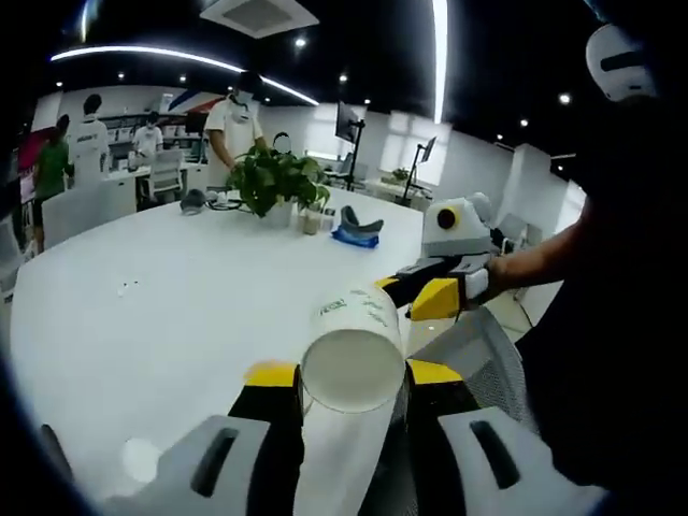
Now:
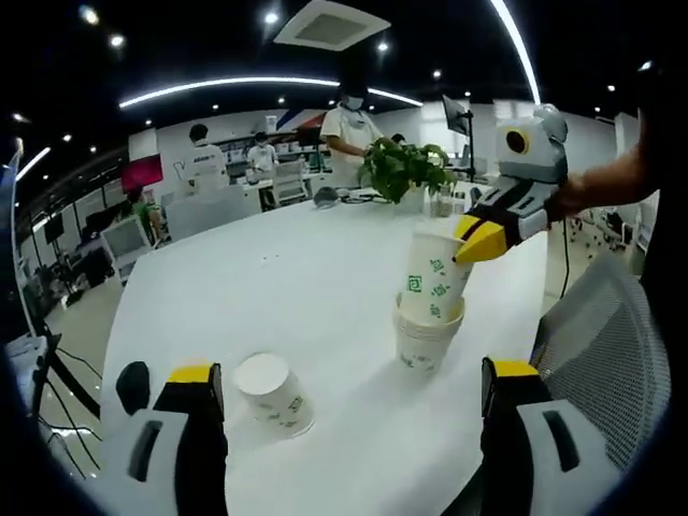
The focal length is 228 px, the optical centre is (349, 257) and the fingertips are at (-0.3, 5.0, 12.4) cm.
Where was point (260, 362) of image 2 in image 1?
[135, 446]
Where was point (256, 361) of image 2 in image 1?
[131, 445]
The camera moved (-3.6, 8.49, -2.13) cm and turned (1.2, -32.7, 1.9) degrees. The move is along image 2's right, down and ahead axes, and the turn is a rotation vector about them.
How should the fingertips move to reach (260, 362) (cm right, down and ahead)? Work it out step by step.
Same point in image 1: (135, 446)
Lens distortion: too large to triangulate
Depth by eye ≈ 18.3 cm
Right of the camera ≈ -8.2 cm
Down from the camera ≈ 9.7 cm
From the fingertips = (right, down, depth) − fingertips = (-8.2, 9.7, 18.3) − (-0.3, 5.0, 12.4) = (-7.9, 4.7, 5.9) cm
Is that point where the fingertips would close? no
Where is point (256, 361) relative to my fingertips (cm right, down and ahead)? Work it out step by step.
Same point in image 1: (131, 445)
Lens distortion: too large to triangulate
Depth by eye ≈ 18.4 cm
Right of the camera ≈ -8.7 cm
Down from the camera ≈ 9.7 cm
From the fingertips = (right, down, depth) − fingertips = (-8.7, 9.7, 18.4) − (-0.3, 5.0, 12.4) = (-8.4, 4.7, 6.0) cm
Is that point where the fingertips would close? no
